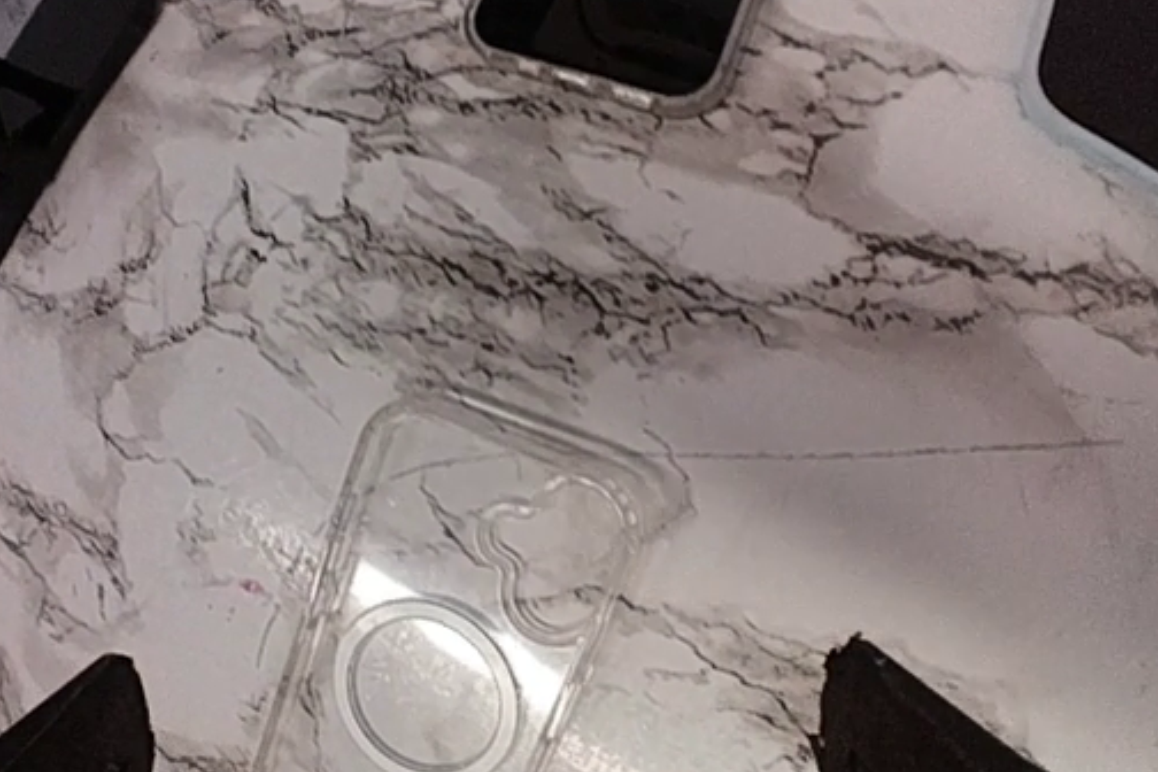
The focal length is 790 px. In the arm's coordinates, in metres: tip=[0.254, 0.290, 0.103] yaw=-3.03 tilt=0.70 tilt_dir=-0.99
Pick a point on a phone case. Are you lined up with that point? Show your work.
Phone case: pixel (490, 531)
Spot straight below the gripper: (625, 581)
Error right in the image ~ -0.035 m
Error up in the image ~ 0.012 m
Image right, in the arm's axes = (cos(yaw), sin(yaw)) = (cos(-3.03), sin(-3.03)) = (-0.994, -0.111)
Image up, in the arm's axes = (-sin(yaw), cos(yaw)) = (0.111, -0.994)
Move = error right * image right + error up * image up = -0.035 * (-0.994, -0.111) + 0.012 * (0.111, -0.994) = (0.036, -0.008) m
Goal = tip + move = (0.254, 0.290) + (0.036, -0.008) = (0.290, 0.282) m
Length of the move = sqrt(0.036**2 + (-0.008)**2) = 0.037 m
Lined up (within 0.02 m)? 0.037 >= 0.02, so no
